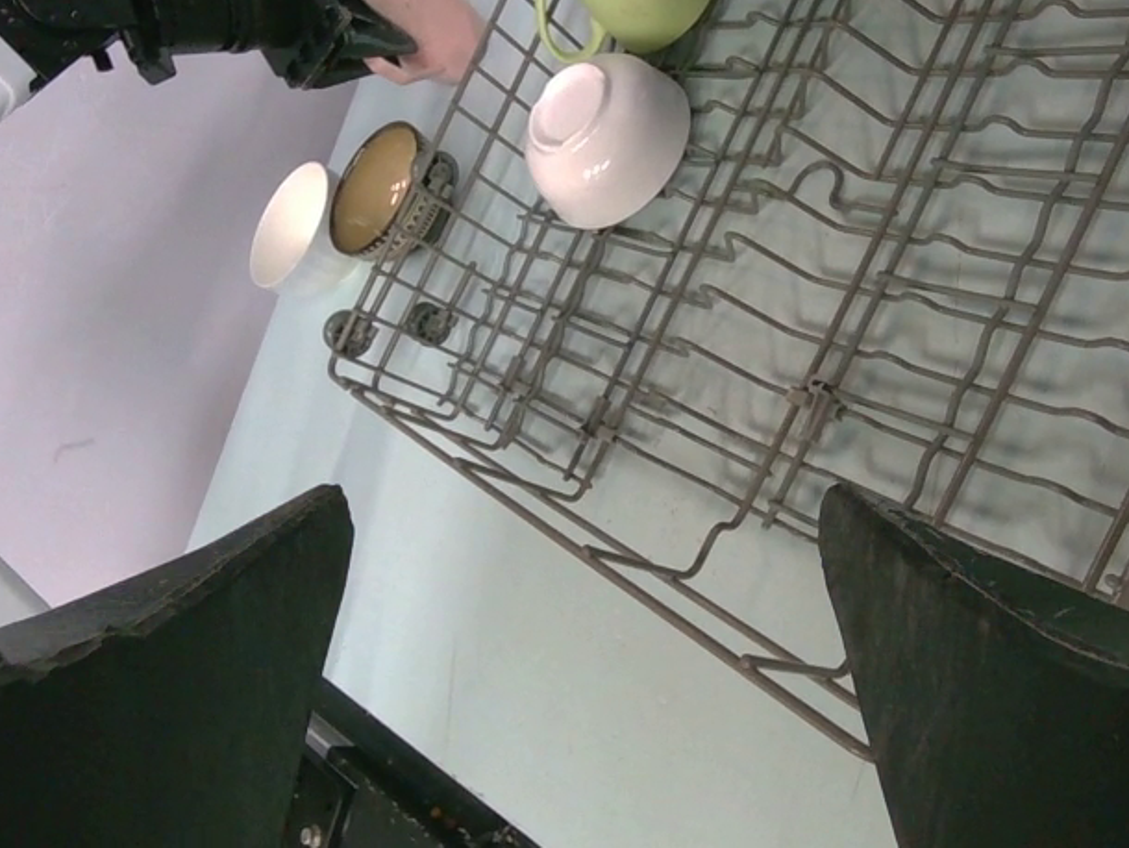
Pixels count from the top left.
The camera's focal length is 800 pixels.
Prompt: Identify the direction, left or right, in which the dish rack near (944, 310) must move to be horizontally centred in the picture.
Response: Left

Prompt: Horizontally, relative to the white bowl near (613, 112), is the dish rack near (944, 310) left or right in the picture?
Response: Right

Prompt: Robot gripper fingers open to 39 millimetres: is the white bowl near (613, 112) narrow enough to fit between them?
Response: No

